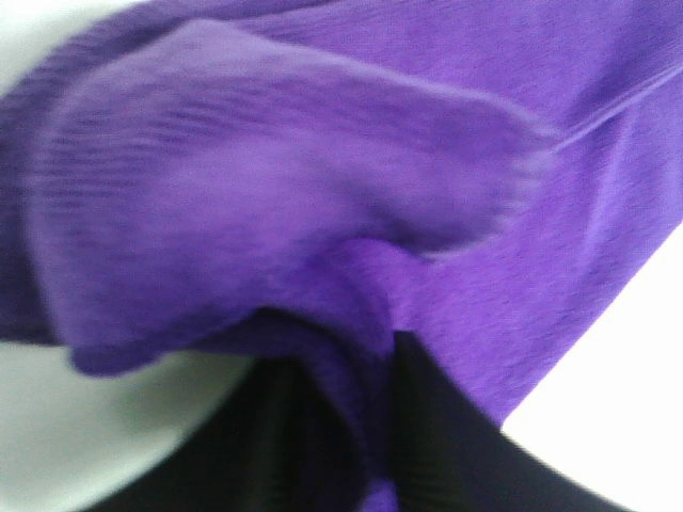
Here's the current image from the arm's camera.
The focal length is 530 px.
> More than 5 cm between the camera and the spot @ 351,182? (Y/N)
Y
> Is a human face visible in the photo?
No, none is visible.
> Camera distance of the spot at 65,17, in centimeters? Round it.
9
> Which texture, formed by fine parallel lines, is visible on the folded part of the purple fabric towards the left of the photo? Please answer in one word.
Ribbed
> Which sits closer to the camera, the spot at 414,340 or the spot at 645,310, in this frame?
spot at 414,340
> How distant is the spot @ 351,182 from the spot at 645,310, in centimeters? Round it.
16
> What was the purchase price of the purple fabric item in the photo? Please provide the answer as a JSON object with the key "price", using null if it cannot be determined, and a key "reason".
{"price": null, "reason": "The purchase price cannot be determined from the photo."}
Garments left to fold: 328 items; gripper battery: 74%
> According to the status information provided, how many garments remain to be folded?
328 items
